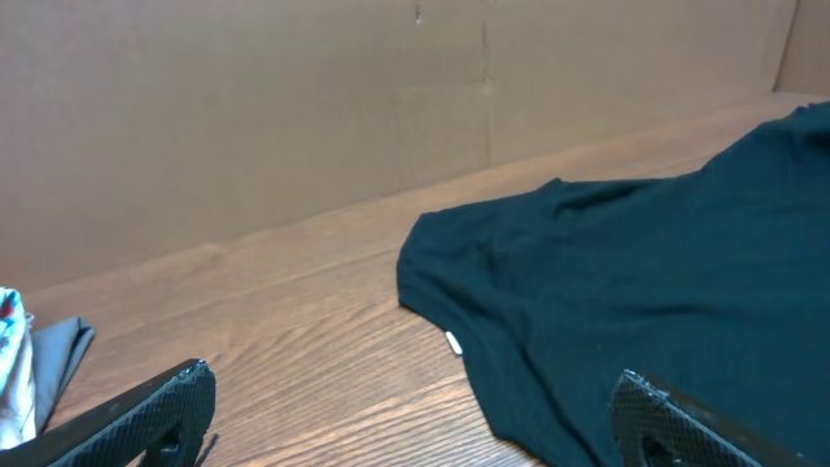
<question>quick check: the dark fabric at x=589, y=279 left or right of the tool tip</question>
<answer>Right</answer>
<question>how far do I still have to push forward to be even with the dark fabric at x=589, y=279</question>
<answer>0.263 metres</answer>
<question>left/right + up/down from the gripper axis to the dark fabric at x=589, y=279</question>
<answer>Right 0.160 metres, down 0.138 metres</answer>
